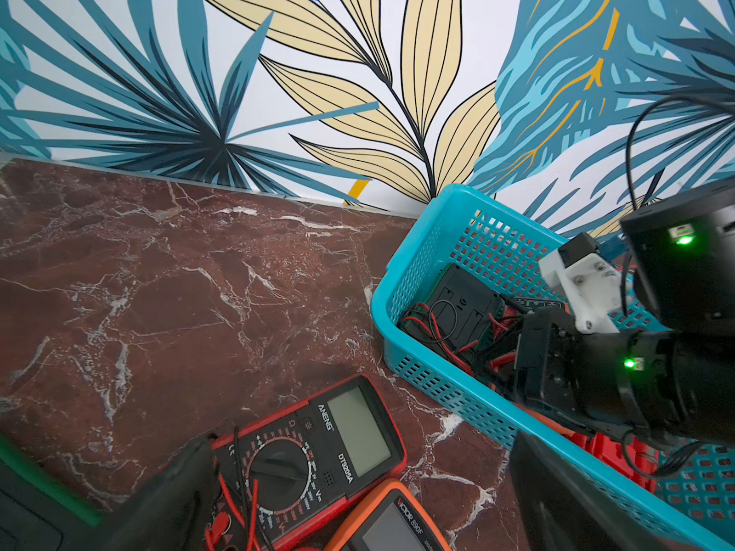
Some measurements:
Prompt: From the camera's point of view, is point (x=424, y=465) or point (x=430, y=112) farther away?
Response: It's point (x=430, y=112).

Prompt: Determine whether point (x=278, y=227) or point (x=724, y=156) is closer to the camera.
Response: The nearer one is point (x=278, y=227).

Prompt: I need the depth offset of point (x=435, y=118) relative to point (x=409, y=282), please. Give it in cm.
Response: Roughly 9.2 cm.

Prompt: Can you measure point (x=424, y=465) to point (x=430, y=112)? Give it in cm.
Response: About 41.1 cm apart.

Prompt: At what distance from the camera does point (x=218, y=419) appear? Give it in cm.
Response: Approximately 27.7 cm.

Prompt: Estimate how far point (x=724, y=156) lies from point (x=218, y=419) in the physical scene. Give it in cm.
Response: That's roughly 85.0 cm.

